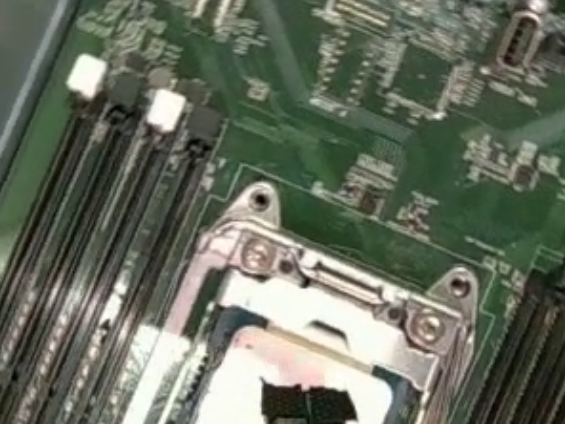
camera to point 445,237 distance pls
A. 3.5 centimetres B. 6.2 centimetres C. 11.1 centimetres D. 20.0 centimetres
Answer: D. 20.0 centimetres
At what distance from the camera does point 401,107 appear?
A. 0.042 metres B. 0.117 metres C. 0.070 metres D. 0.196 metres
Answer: D. 0.196 metres
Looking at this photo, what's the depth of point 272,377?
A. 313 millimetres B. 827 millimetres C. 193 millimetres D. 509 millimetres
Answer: C. 193 millimetres
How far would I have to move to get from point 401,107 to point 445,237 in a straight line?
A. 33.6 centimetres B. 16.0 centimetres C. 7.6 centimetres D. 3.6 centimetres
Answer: D. 3.6 centimetres
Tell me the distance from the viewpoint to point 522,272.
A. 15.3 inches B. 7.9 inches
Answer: B. 7.9 inches
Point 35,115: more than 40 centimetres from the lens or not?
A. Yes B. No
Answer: B. No
